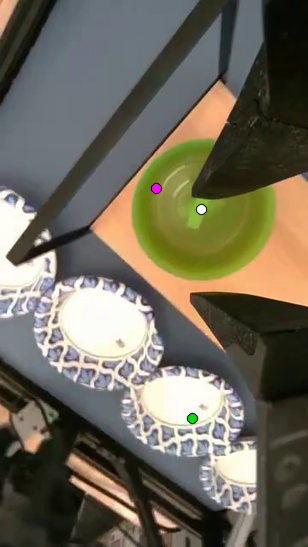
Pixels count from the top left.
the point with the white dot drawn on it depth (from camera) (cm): 26
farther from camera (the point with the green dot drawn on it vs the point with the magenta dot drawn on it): point with the green dot drawn on it
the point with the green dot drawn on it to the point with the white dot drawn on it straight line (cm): 36
